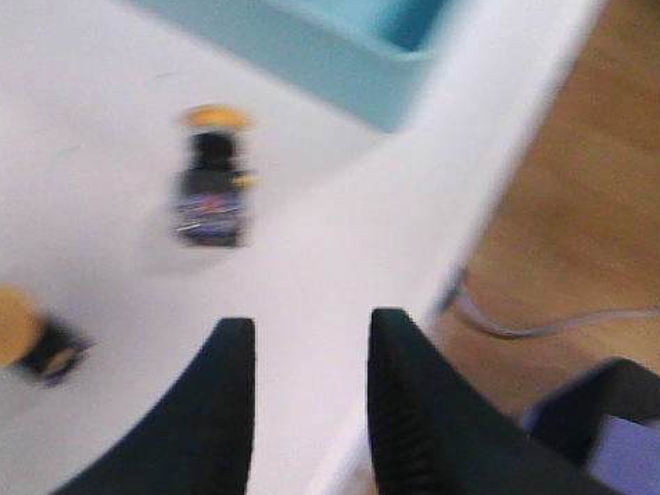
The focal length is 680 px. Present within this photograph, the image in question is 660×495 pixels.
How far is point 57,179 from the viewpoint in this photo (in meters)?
0.413

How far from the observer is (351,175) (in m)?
0.413

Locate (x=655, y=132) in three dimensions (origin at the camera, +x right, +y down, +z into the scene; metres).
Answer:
(0.610, -0.217, 1.277)

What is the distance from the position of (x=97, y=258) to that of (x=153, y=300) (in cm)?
4.3

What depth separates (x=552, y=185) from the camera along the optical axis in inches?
49.01

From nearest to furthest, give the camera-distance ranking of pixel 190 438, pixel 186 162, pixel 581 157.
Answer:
pixel 190 438
pixel 186 162
pixel 581 157

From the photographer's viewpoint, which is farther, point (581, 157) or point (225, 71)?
point (581, 157)

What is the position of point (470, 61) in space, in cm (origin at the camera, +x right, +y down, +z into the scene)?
(9.2, -12.1, 43.6)

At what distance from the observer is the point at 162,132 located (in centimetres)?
42.2

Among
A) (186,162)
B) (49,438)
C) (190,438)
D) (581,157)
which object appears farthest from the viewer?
(581,157)

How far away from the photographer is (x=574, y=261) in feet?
3.974

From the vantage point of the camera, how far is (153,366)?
38.1 centimetres

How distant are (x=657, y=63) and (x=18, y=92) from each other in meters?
1.249

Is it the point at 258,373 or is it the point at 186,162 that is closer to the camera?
the point at 258,373

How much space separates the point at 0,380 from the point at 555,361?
3.189 feet

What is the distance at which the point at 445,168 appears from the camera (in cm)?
41.5

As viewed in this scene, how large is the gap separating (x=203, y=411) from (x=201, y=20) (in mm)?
366

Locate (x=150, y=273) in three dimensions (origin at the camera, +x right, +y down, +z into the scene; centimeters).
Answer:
(-10.4, 1.5, 39.5)

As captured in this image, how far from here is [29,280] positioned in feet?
1.297

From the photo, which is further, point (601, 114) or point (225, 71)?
point (601, 114)

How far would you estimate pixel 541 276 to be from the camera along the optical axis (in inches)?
47.35

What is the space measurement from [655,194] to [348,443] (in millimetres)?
1068

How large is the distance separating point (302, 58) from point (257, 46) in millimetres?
36
